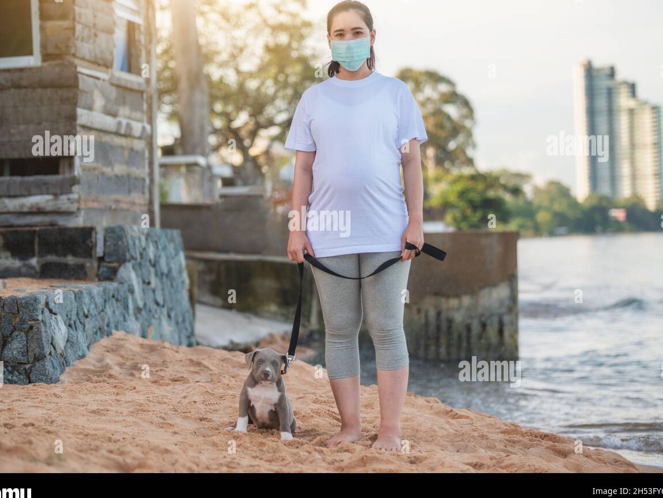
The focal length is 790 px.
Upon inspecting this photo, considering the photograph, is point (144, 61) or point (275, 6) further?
point (275, 6)

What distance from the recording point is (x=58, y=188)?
26.9ft

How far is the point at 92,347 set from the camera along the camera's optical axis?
707 cm

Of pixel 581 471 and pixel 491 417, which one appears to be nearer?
pixel 581 471

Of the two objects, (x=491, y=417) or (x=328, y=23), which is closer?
(x=328, y=23)

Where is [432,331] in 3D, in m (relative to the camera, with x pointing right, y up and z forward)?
(1.75, -1.43, 13.69)

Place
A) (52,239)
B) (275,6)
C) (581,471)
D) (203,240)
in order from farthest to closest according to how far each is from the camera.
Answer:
1. (275,6)
2. (203,240)
3. (52,239)
4. (581,471)

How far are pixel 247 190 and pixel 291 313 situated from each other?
4386mm

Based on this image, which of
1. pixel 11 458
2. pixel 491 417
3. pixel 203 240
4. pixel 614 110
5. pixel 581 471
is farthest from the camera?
pixel 614 110

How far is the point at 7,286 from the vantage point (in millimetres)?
6797

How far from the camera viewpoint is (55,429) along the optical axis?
405cm

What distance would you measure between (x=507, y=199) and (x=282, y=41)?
32783 millimetres

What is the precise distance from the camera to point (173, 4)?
1707cm

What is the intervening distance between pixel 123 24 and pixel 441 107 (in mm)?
40526

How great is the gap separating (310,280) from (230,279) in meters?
1.42

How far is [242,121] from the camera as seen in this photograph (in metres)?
32.9

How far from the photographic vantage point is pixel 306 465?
3772mm

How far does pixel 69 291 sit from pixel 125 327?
140 centimetres

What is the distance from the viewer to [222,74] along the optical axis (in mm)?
30576

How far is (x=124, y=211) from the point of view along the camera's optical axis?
9307mm

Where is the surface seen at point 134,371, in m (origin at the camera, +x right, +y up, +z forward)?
(-1.68, -1.04, 6.65)

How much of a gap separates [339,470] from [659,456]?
3.91 meters

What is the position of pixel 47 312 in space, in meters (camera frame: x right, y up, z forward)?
(-2.28, -0.51, 6.28)
